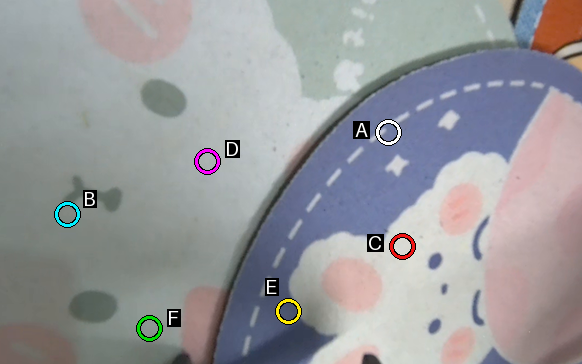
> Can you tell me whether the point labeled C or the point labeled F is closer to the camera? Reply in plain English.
The nearer one is the point labeled F.
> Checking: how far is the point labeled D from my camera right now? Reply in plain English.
The point labeled D sits about 85 mm away.
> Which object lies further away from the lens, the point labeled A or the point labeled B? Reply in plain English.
That's the point labeled A.
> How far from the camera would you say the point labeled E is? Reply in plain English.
Close to 103 mm.
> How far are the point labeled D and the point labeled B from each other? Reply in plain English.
It's about 31 mm.
